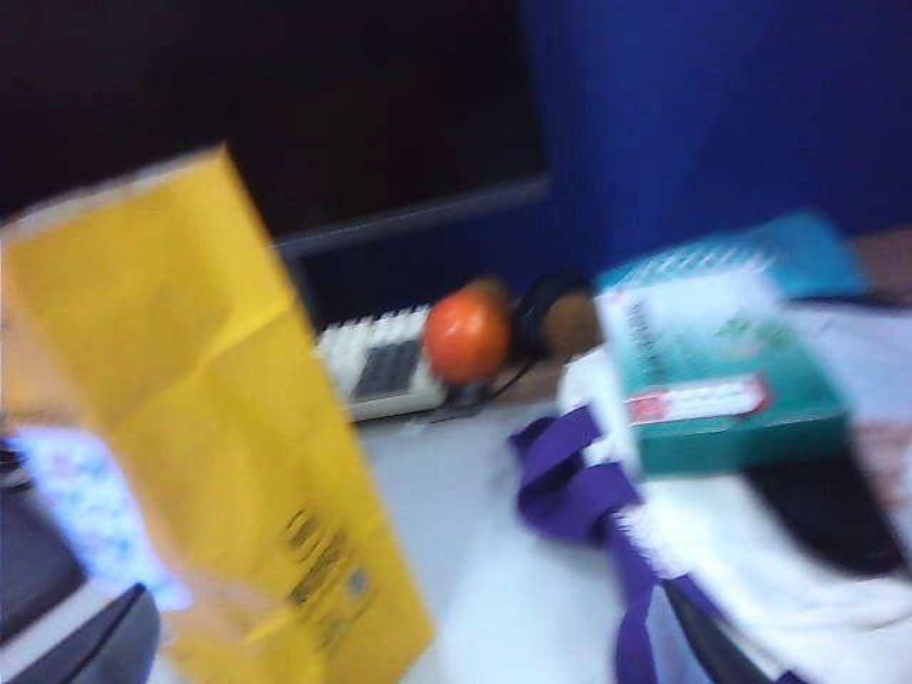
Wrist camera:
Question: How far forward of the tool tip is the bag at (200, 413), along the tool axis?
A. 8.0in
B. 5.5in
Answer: B. 5.5in

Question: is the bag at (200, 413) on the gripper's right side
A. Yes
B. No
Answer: B. No

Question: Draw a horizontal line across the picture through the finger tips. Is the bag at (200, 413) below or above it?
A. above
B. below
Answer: A. above

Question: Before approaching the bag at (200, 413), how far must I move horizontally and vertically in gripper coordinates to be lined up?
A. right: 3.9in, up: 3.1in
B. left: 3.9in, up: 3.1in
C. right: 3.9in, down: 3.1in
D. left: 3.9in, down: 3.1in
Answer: D. left: 3.9in, down: 3.1in

